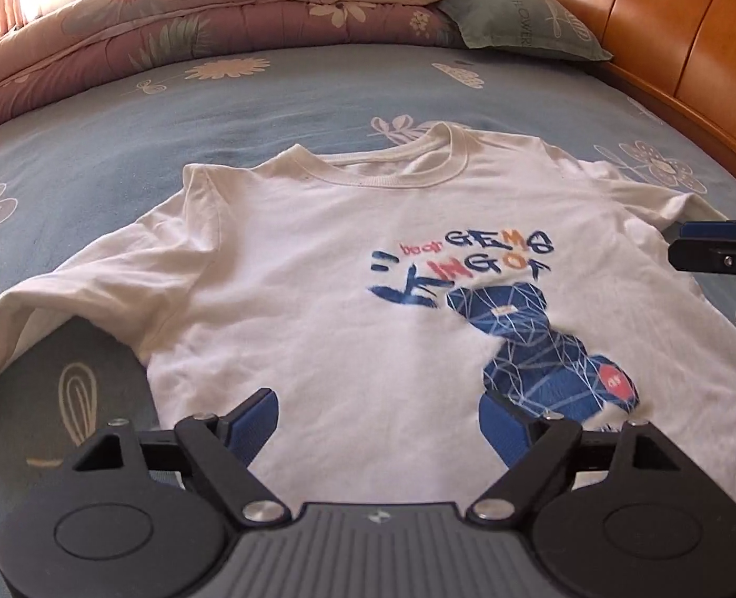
Estimate depth: point (92, 413).
[A] 162mm
[B] 75mm
=> [A]
which one closer to camera, point (305, 443) or point (343, 279)?
[A] point (343, 279)
[B] point (305, 443)
=> [B]
Say the depth of point (586, 189).
[A] 334mm
[B] 168mm
[C] 663mm
=> [A]
